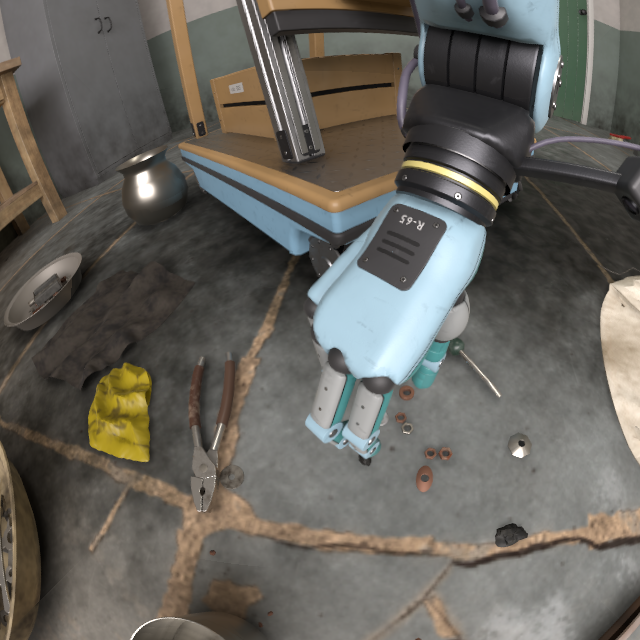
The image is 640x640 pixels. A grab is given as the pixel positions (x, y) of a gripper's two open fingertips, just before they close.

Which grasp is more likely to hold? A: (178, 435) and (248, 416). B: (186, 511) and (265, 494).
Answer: A

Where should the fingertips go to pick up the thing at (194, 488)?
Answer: [[182, 428], [239, 425]]

